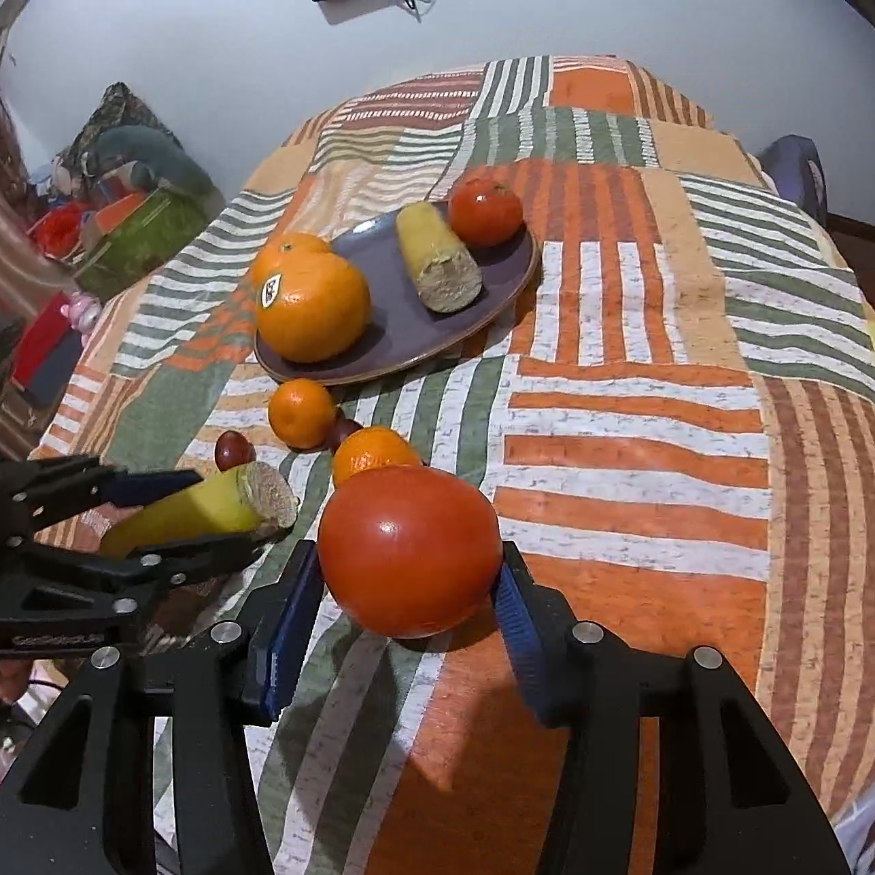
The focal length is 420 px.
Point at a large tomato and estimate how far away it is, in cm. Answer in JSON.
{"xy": [408, 541], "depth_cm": 9.2}
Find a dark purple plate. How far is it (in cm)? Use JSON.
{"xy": [401, 336], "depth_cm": 23.2}
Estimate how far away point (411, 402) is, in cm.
19.5
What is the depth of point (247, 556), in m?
0.169
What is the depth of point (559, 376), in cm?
17.8
